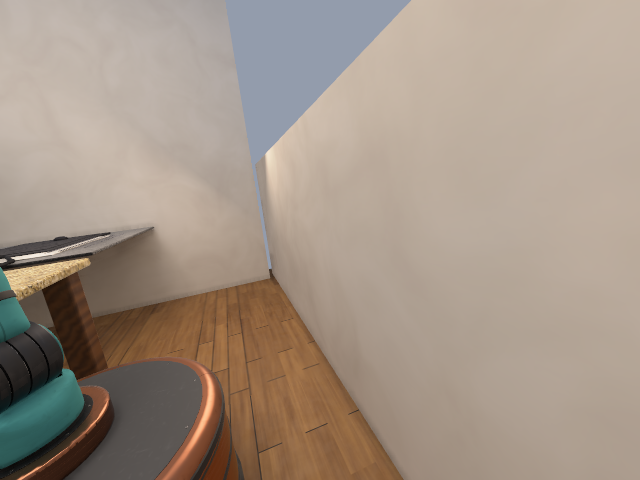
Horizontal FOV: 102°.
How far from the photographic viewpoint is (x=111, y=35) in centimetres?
206.3

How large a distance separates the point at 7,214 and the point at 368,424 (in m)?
2.938

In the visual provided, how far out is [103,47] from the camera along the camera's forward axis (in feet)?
6.749

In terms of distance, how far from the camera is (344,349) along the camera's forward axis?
43.29 inches

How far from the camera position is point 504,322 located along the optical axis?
1.290 feet

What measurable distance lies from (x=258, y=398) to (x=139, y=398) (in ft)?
2.116

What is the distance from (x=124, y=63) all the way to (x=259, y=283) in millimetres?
2191

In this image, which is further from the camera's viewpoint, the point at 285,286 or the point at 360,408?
the point at 285,286

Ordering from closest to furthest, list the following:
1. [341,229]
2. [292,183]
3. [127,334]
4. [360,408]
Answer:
[341,229]
[360,408]
[292,183]
[127,334]

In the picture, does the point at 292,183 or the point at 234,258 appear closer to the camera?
the point at 292,183

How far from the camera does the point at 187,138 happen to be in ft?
7.700

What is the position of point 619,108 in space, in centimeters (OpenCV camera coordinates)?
(28.2, -12.4, 24.5)

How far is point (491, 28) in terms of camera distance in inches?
13.29

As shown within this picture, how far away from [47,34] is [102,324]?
2250mm

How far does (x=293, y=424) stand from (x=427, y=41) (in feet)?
4.098

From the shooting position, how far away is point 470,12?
1.179ft

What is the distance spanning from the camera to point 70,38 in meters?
1.984

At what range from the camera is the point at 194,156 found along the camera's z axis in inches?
93.99

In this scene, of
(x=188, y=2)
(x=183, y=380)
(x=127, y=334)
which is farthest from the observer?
(x=188, y=2)

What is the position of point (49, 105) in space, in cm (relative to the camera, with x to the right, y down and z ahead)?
(-208.0, -103.4, 200.1)

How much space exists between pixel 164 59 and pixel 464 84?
270.6 centimetres

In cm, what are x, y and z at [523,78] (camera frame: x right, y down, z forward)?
(24.5, -19.5, 31.4)
